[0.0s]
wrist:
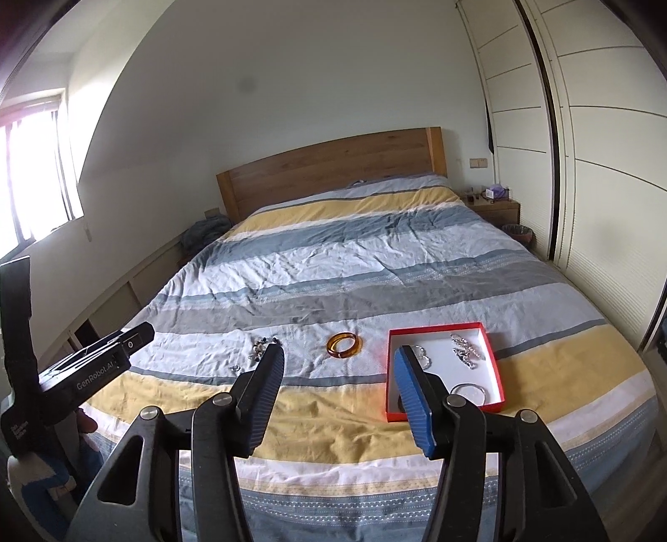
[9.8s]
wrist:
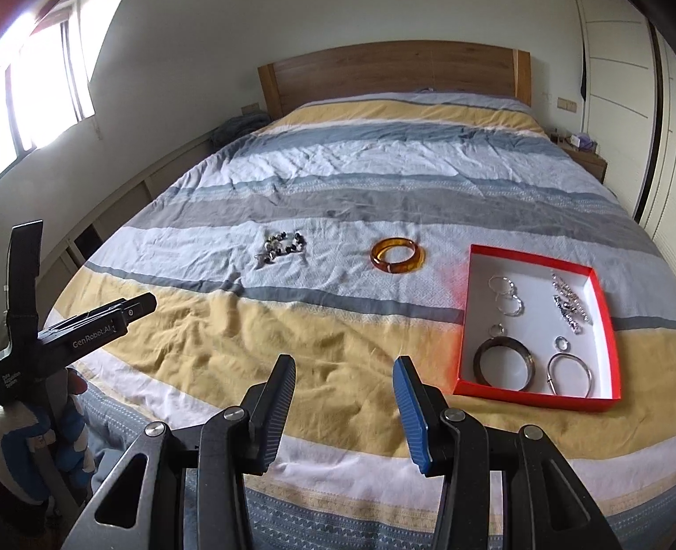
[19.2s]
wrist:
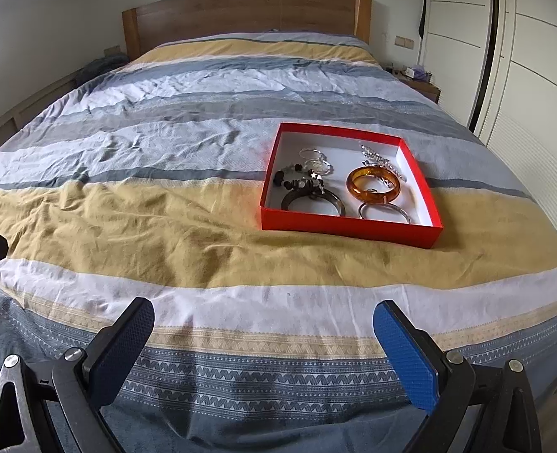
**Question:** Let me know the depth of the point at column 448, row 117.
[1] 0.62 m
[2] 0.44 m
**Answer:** 1

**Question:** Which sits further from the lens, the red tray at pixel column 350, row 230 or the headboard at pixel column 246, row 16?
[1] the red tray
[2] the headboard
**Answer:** 2

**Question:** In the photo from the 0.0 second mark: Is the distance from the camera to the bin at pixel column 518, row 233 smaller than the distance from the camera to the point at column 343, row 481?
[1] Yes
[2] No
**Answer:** 2

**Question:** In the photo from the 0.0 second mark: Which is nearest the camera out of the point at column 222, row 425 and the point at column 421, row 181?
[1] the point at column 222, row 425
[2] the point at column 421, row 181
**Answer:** 1

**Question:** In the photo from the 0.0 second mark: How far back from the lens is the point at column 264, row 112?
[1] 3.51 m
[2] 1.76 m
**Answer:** 2

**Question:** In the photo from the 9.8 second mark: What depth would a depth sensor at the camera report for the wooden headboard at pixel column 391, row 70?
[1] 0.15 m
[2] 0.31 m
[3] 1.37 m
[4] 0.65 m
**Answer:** 3

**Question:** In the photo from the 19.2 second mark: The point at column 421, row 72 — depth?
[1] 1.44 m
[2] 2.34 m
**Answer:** 1

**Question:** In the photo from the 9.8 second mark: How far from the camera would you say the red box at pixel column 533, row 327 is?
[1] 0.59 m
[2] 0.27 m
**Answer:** 2

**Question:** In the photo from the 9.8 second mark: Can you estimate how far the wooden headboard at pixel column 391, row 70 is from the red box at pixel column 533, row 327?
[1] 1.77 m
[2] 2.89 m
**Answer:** 1

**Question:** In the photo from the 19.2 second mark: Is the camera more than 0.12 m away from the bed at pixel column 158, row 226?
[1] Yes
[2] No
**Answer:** 1

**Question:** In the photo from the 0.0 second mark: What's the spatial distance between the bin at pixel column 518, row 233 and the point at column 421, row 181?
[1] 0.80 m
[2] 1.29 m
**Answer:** 1

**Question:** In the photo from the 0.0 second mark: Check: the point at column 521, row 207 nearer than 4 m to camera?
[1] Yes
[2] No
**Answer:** 1

